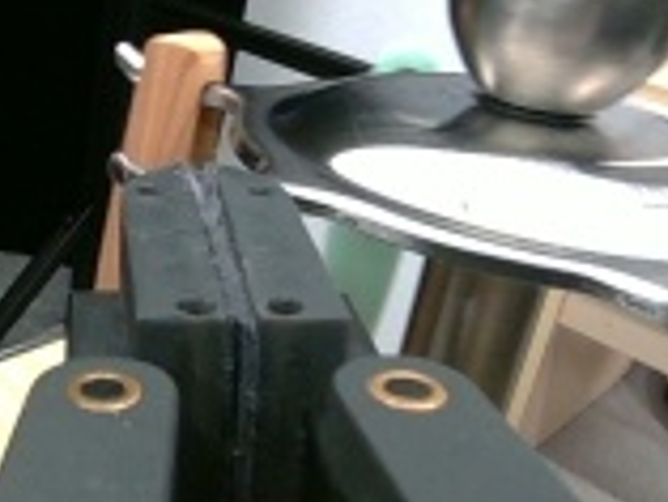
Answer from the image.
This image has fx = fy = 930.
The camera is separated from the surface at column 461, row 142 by 13.0 cm.
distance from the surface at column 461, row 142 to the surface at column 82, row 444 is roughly 8.1 cm
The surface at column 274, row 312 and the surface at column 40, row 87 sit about 172.4 cm from each other.
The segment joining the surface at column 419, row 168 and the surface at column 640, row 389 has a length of 210.0 cm.
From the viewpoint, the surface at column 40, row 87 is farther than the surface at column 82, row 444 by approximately 162.4 cm.
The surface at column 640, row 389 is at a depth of 211.8 cm.
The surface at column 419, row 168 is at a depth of 12.5 cm.
